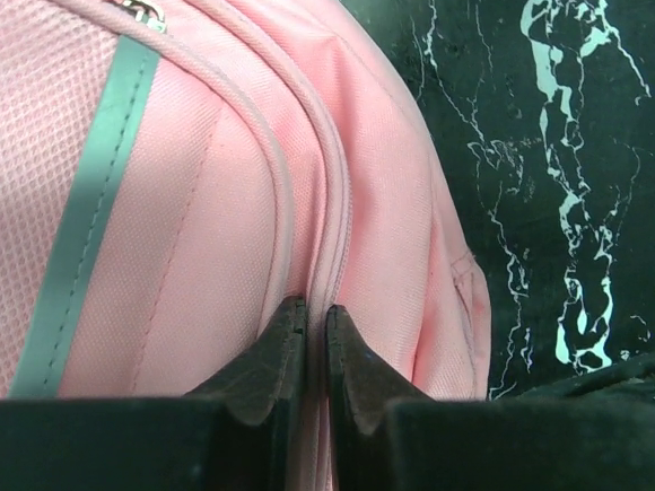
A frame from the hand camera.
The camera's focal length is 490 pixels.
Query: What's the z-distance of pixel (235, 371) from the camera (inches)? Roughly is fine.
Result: Around 4 inches.
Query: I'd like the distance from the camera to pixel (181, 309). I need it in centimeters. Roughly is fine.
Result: The camera is 14 centimeters from pixel (181, 309).
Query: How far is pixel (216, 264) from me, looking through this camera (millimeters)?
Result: It's roughly 144 millimeters from the lens.
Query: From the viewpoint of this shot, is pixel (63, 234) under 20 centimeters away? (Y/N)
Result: Y
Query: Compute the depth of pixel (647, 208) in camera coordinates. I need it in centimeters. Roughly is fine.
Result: About 28 centimeters from the camera.
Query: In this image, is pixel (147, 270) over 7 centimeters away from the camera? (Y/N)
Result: Y
